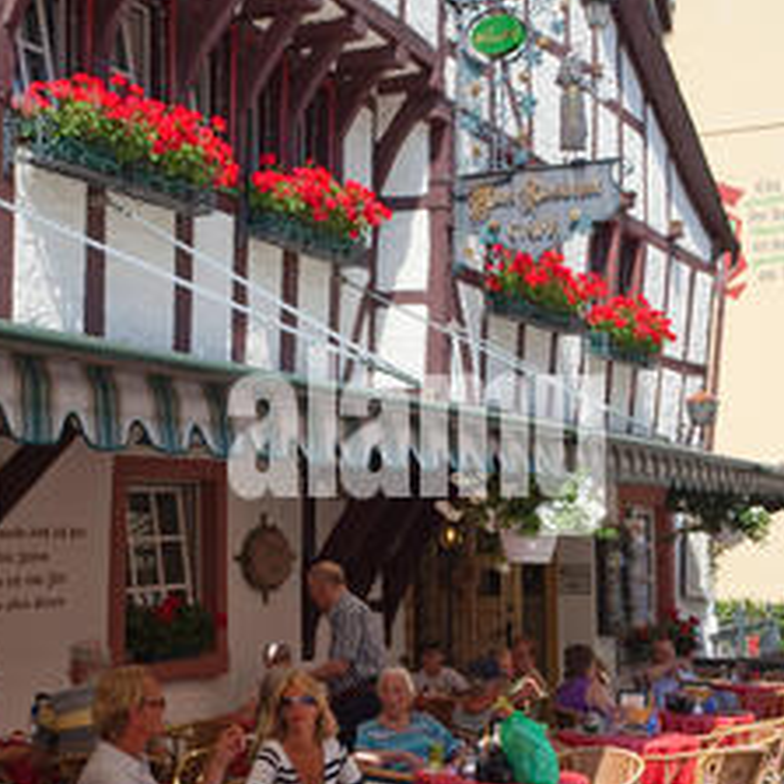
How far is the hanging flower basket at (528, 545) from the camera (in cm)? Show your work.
Edge pixels: (500, 543), (555, 550)
True span ≈ 39.2 cm
Span in pixels = √((555 − 500)² + (550 − 543)²) = 55 px
Focal length ≈ 1390 px
Distance from the camera = focal length × true span / span in pixels = 1390 × 39.2 / 55 = 990.7 cm
